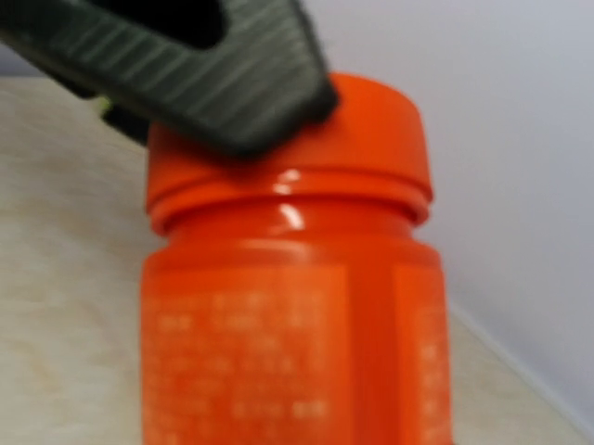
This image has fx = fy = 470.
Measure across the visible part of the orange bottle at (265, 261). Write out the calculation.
Physical size ~ 4.4 cm
Opposite edges: (146, 264), (439, 259)
Apparent size = sqrt((439 - 146)**2 + (264 - 259)**2) = 293 px
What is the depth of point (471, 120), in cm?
58.4
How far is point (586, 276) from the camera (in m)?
0.518
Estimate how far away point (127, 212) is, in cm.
47.9
